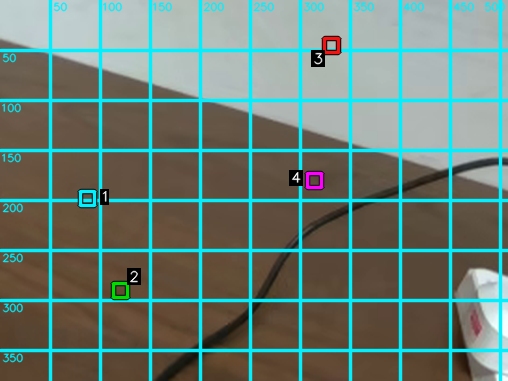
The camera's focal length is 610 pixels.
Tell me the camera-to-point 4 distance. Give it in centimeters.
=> 53.5cm.
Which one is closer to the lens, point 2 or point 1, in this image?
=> Point 2.
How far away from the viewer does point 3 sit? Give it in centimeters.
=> 58.0cm.
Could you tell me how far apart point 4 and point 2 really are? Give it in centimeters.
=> 23.3cm.
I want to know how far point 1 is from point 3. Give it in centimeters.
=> 28.6cm.
